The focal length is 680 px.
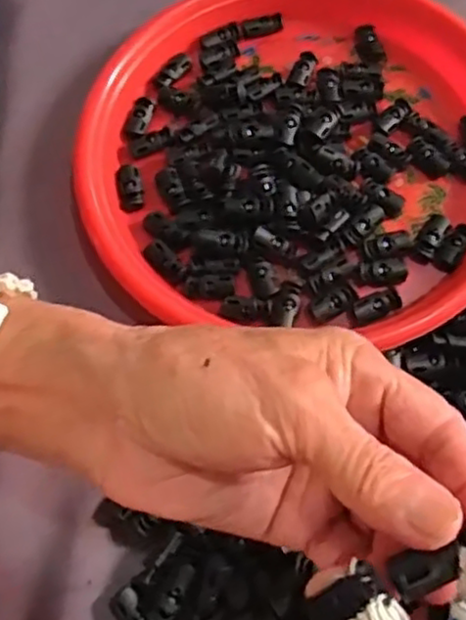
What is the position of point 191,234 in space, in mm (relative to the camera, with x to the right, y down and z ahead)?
(-23, -43, 378)

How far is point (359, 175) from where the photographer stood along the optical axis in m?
0.386

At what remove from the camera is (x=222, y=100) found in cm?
40.8

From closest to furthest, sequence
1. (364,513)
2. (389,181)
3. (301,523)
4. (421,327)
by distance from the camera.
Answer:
(364,513) < (301,523) < (421,327) < (389,181)

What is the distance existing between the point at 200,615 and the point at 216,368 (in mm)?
158

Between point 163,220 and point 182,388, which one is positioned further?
point 163,220

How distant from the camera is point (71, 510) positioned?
1.139 ft

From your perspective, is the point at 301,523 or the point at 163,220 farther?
the point at 163,220

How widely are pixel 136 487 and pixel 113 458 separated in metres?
0.011

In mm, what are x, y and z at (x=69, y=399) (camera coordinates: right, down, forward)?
(-50, 26, 221)

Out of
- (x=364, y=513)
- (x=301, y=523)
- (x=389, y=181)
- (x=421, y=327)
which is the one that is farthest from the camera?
(x=389, y=181)

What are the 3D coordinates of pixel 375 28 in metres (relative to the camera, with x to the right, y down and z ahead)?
(0.093, -0.185, 0.418)

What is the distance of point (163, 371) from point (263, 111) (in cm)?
24.8

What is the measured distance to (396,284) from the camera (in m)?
0.366

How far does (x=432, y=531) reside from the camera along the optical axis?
182mm

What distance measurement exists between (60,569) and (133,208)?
0.187m

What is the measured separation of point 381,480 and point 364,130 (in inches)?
10.48

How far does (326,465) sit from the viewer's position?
0.631 feet

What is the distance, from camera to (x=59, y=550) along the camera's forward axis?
342 millimetres

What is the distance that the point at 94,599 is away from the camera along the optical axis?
33.4 cm

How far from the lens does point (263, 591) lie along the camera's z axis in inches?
12.09

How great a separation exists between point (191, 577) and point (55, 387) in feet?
0.456

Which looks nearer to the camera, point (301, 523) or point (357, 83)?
point (301, 523)
